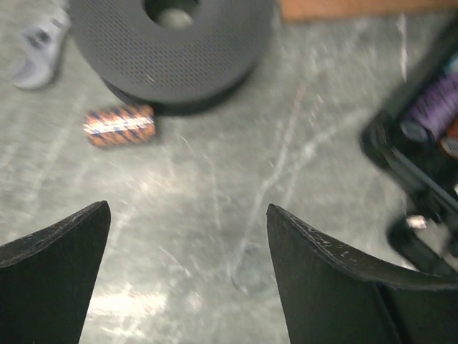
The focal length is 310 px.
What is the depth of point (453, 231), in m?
0.335
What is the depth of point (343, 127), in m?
0.355
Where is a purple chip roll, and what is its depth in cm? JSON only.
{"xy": [435, 109], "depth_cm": 31.0}
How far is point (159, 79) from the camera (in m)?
0.287
